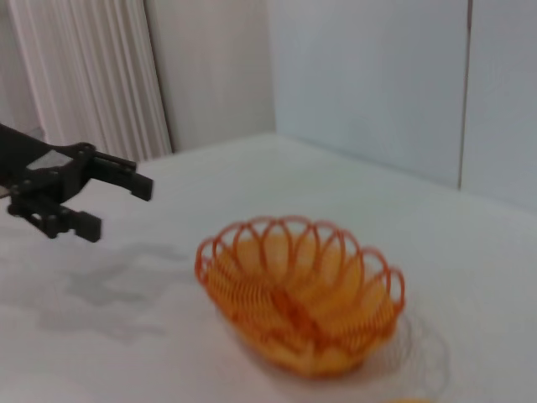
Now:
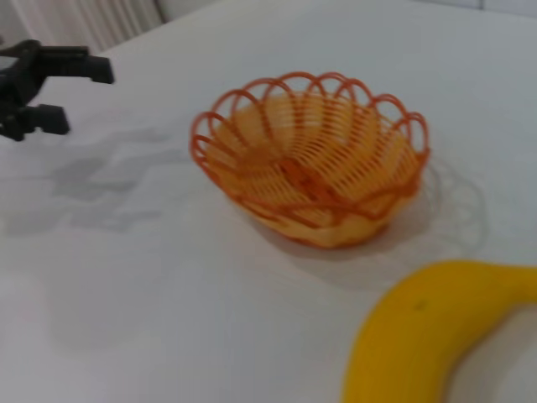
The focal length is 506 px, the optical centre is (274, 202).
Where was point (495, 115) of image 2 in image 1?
[463, 279]
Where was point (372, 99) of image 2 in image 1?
[358, 250]
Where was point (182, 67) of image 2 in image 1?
[196, 197]
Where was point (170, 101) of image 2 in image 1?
[182, 225]
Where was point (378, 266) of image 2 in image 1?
[352, 399]
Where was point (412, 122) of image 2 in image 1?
[392, 275]
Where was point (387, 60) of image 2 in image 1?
[375, 217]
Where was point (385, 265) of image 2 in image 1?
[358, 399]
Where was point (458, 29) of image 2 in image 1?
[438, 201]
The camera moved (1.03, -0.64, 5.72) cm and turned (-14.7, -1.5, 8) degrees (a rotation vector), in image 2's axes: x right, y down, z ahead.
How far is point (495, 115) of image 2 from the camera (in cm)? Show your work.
Same point in image 1: (463, 279)
Lens distortion: small
With the camera's turn undone = (463, 279) rotated by (14.7, 1.5, -8) degrees = (478, 121)
Shift in x = 478 - 495 = -17 px
Pixels from centre = 478 - 274 = 204 px
Depth = (focal length * move right - pixels from centre * move ahead) / shift = (506 * 1.03 - 204 * 5.72) / (-17) = (521.18 - 1166.88) / (-17) = -645.7 / (-17) = 38.0 cm
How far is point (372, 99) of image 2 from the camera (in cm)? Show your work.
Same point in image 1: (358, 250)
Lens distortion: small
With the camera's turn undone = (358, 250) rotated by (14.7, 1.5, -8) degrees = (370, 106)
Shift in y = 106 - 99 = 7 px, too small to triangulate
Estimated depth: about 42.9 cm
